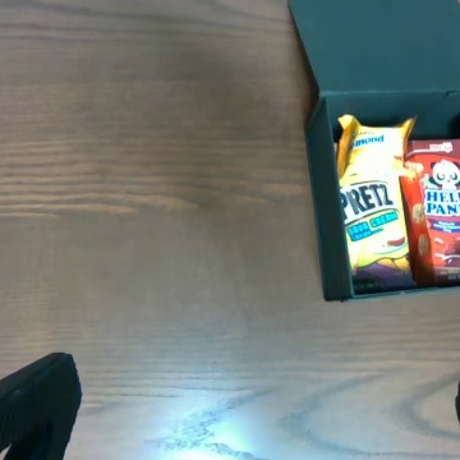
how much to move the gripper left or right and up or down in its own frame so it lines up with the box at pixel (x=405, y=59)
Move 13.7 centimeters right and 4.4 centimeters up.

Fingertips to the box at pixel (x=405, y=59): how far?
My estimate: 39.4 centimeters.

